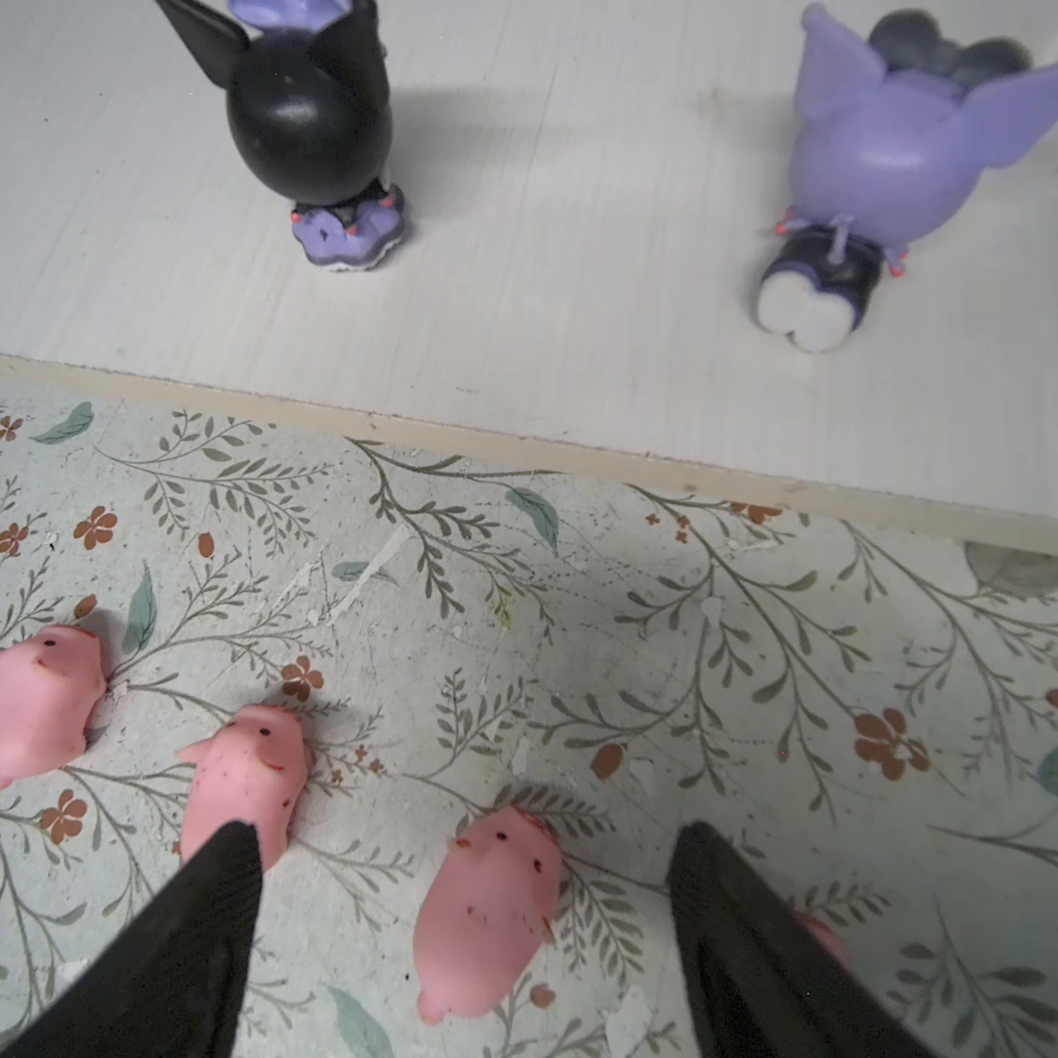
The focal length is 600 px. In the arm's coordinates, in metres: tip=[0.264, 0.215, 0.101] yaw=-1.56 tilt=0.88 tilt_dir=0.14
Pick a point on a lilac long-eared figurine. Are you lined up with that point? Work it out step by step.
Lilac long-eared figurine: pixel (879, 154)
Going straight down, the gripper lands at: (500, 825)
Offset right in the image ≈ 0.087 m
Offset up in the image ≈ 0.118 m
Image right, in the arm's axes = (cos(yaw), sin(yaw)) = (cos(-1.56), sin(-1.56)) = (0.011, -1.000)
Image up, in the arm's axes = (-sin(yaw), cos(yaw)) = (1.000, 0.011)
Move = offset right × image right + offset up × image up = 0.087 × (0.011, -1.000) + 0.118 × (1.000, 0.011) = (0.119, -0.086) m
New position = tip + move = (0.264, 0.215) + (0.119, -0.086) = (0.383, 0.129) m
Distance to move = √(0.119² + (-0.086)²) = 0.147 m
Lined up (within 0.02 m)? 0.147 ≥ 0.02, so no
